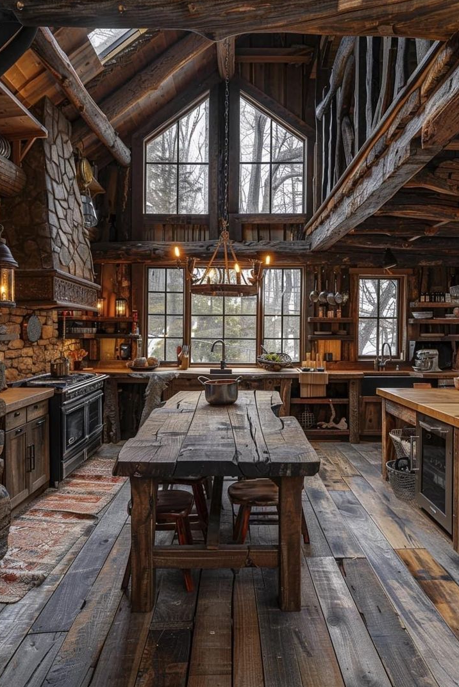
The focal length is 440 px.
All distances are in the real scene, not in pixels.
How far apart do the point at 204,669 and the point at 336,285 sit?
18.1 feet

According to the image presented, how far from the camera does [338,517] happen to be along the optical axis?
360cm

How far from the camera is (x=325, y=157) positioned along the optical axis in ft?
18.4

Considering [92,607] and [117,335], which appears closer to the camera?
[92,607]

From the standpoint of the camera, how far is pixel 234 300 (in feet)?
21.9

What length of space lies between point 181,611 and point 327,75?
6.87 metres

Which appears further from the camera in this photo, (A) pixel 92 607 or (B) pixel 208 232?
(B) pixel 208 232

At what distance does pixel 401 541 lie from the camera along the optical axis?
125 inches

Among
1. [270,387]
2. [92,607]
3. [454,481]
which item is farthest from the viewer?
[270,387]

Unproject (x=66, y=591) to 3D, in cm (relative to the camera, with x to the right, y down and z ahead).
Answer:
(-94, 143, 253)

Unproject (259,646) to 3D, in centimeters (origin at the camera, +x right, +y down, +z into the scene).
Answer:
(14, 142, 206)

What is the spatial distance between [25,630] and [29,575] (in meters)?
0.53

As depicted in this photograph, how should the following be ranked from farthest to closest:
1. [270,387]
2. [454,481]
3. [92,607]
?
1. [270,387]
2. [454,481]
3. [92,607]

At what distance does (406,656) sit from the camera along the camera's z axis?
1993 millimetres

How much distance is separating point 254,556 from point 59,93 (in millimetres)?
5063

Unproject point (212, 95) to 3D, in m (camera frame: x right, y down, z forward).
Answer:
(-0.26, -3.79, 6.71)

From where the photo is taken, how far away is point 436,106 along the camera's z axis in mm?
2428

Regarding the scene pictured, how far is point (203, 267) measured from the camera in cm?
669

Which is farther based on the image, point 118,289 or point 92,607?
point 118,289

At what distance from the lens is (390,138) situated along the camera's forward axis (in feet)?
10.3

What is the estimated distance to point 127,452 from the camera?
2.38m

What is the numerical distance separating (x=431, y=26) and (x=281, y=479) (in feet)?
7.50

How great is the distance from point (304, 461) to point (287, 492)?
0.77ft
